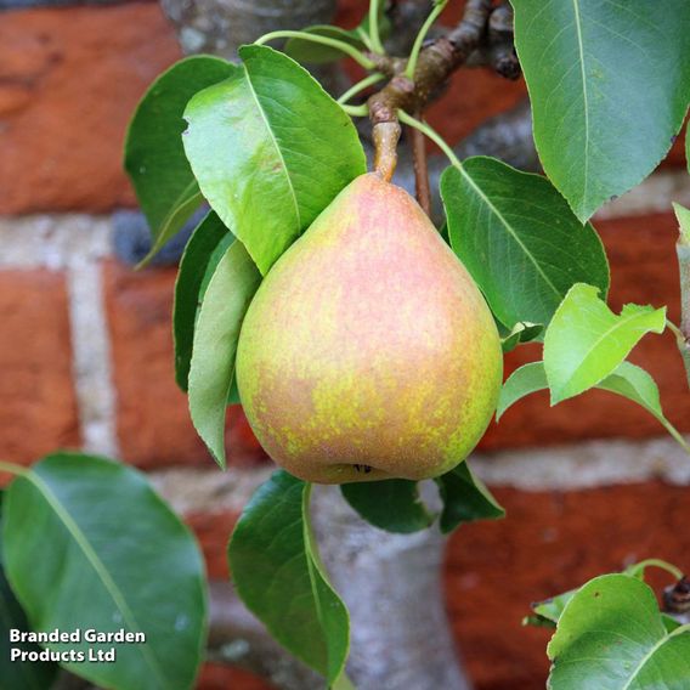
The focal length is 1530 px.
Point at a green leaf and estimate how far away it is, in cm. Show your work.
Location: (271, 150)
Edge pixels: (261, 47), (266, 271)
Apparent span = √((266 - 261)² + (271 - 47)²) = 224 px
Actual span ≈ 6.9 cm
Depth = focal length · actual span / apparent span = 1530 · 6.9 / 224 = 47.1 cm
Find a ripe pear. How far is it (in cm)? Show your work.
Location: (369, 346)
Edge pixels: (362, 480), (374, 174)
Apparent span = √((374 - 362)² + (480 - 174)²) = 306 px
Actual span ≈ 9.0 cm
Depth = focal length · actual span / apparent span = 1530 · 9.0 / 306 = 45.0 cm
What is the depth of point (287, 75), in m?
0.472
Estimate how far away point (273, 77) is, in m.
0.474
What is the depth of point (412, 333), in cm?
44.0
